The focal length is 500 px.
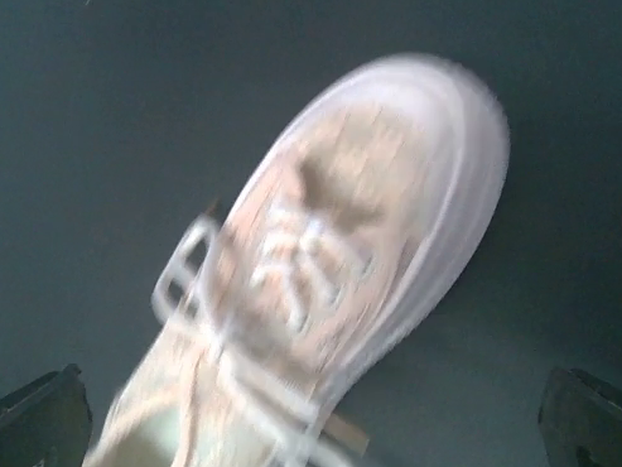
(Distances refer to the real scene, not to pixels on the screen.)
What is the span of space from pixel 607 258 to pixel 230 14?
0.259 m

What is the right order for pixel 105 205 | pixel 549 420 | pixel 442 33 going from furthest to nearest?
1. pixel 105 205
2. pixel 442 33
3. pixel 549 420

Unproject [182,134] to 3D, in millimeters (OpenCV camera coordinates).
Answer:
(-82, -63, 312)

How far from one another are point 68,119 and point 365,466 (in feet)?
1.045

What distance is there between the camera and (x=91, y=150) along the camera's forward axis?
348 millimetres

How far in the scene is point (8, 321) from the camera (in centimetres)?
34.4

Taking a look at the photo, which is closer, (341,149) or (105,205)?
(341,149)

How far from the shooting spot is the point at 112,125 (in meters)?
0.344

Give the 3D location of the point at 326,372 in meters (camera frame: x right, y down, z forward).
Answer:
(0.005, 0.051, 0.181)

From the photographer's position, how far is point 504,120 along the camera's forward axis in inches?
8.89

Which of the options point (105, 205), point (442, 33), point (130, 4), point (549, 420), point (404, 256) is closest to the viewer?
point (549, 420)

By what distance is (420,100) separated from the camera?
7.48 inches

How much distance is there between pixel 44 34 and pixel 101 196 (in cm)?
18.6

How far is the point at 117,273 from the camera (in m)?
0.308

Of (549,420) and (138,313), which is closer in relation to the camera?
(549,420)

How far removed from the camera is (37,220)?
1.169 ft

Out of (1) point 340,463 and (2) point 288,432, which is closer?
(2) point 288,432

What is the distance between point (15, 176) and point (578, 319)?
394 millimetres

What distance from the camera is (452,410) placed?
0.682 feet

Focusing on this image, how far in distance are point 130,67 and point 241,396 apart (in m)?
0.266

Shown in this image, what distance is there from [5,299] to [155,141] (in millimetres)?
164

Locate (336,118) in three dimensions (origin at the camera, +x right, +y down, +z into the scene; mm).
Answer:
(11, -48, 207)

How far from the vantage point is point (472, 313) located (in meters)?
0.213
